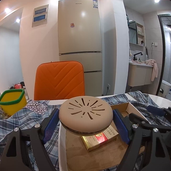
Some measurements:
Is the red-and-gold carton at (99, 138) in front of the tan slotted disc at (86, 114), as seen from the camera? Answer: no
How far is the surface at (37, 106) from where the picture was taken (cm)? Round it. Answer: approximately 30 cm
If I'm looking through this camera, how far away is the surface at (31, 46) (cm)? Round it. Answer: approximately 115 cm
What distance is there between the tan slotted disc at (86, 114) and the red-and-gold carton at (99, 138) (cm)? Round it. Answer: approximately 12 cm
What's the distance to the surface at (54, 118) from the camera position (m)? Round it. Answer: approximately 0.09 m
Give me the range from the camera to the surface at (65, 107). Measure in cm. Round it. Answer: approximately 11 cm
